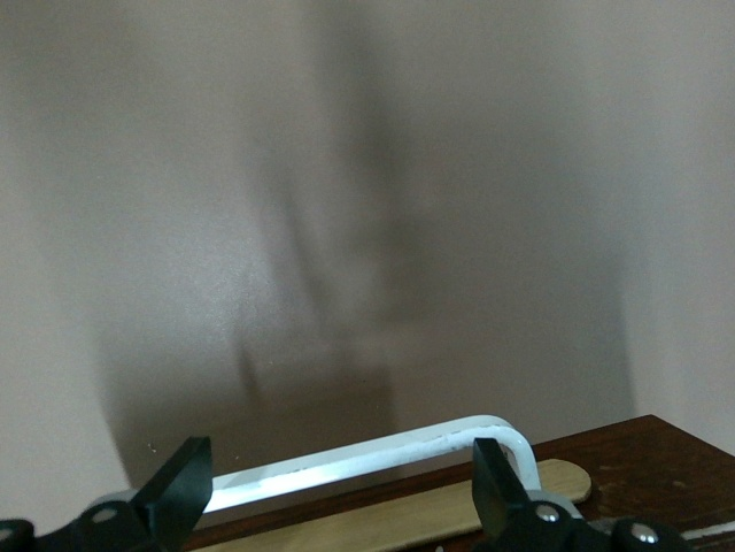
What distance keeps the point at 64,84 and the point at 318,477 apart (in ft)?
0.879

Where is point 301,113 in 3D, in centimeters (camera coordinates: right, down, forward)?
(-4.3, -10.4, 27.6)

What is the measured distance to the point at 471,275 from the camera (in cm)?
30.0

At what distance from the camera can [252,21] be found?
0.266 metres

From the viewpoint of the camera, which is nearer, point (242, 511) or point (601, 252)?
point (242, 511)

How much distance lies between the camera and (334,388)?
303 millimetres

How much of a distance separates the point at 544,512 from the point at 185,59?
291mm

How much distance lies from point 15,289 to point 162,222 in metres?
0.100

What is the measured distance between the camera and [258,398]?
0.299 meters

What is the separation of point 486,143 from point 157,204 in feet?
0.696

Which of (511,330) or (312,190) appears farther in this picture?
(511,330)

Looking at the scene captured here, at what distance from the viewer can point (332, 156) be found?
0.281 meters

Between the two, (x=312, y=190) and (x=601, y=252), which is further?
(x=601, y=252)

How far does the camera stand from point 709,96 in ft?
0.978

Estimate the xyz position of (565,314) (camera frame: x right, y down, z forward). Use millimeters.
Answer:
(136, 24, 311)

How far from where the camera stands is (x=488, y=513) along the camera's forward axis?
127 millimetres

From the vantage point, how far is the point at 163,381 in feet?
0.955
